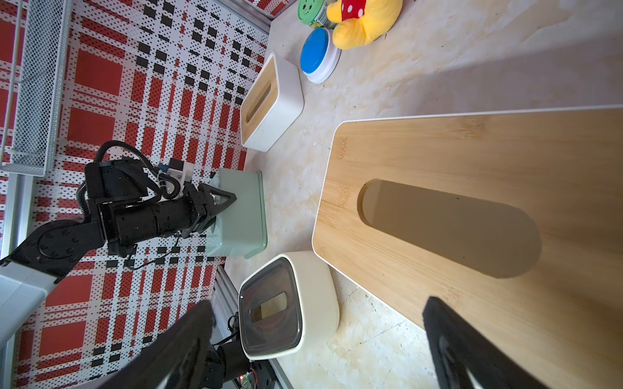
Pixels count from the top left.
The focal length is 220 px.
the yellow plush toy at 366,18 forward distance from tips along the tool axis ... 11 in
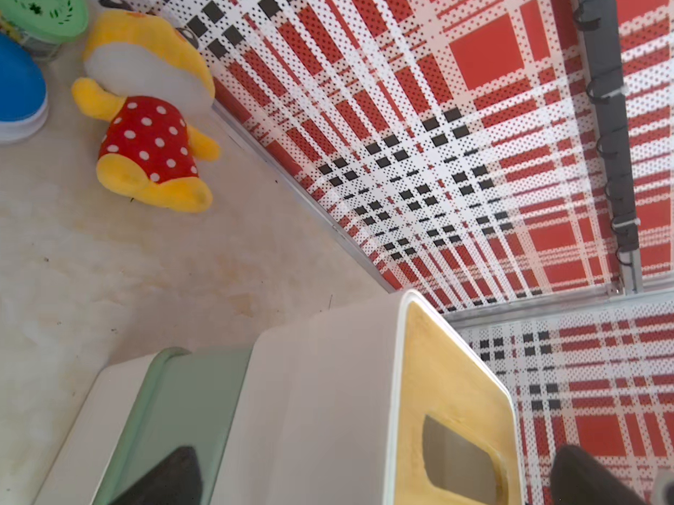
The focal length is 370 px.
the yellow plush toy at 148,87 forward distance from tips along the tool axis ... 13 in
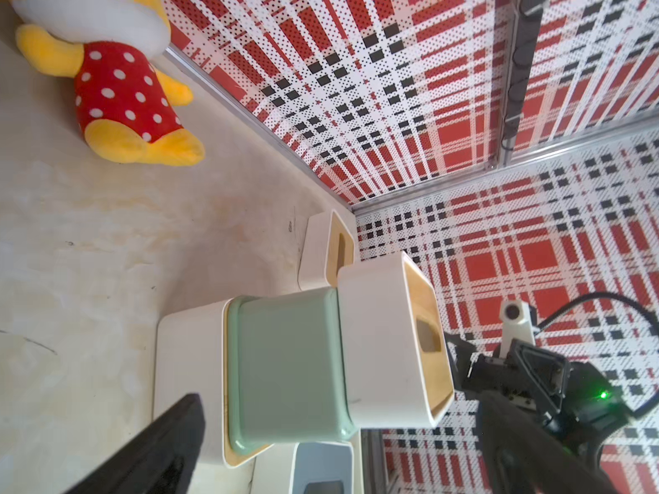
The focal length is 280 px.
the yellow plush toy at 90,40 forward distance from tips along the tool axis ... 9 in
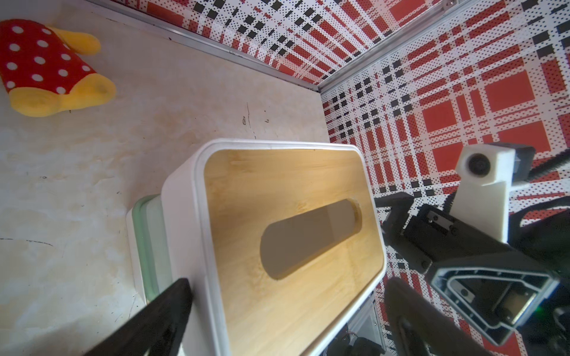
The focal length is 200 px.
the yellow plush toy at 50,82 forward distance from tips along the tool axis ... 8 in
